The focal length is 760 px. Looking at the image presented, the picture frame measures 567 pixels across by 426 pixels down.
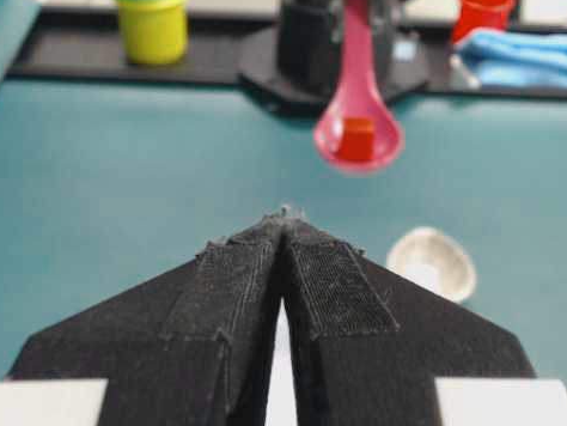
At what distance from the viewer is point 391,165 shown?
1.816 ft

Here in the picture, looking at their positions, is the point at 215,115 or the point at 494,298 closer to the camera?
the point at 494,298

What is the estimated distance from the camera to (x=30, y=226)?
481 millimetres

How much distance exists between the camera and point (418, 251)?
0.449 meters

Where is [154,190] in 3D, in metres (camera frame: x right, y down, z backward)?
(-0.088, -0.015, -0.518)

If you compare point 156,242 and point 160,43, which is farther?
point 160,43

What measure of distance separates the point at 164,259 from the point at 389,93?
25.2 cm

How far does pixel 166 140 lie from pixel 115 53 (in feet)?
0.560

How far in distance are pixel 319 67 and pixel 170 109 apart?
0.416 feet

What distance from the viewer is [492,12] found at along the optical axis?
0.666m

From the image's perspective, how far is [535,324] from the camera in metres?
0.414

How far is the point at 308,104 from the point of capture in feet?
1.959

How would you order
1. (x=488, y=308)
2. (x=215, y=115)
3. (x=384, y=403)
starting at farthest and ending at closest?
(x=215, y=115) > (x=488, y=308) > (x=384, y=403)

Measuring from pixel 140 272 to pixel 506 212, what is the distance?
242 mm

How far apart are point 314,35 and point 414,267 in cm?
22.5

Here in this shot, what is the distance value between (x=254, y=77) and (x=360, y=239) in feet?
0.692

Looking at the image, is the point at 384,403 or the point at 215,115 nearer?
the point at 384,403

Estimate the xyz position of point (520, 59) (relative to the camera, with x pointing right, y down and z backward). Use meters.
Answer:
(0.199, -0.129, -0.639)

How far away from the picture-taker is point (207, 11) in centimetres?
74.4

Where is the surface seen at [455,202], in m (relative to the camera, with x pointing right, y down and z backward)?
(0.115, -0.007, -0.513)

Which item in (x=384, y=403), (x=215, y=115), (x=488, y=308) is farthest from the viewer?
(x=215, y=115)

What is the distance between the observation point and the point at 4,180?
1.723ft

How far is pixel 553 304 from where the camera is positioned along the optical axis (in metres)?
0.429
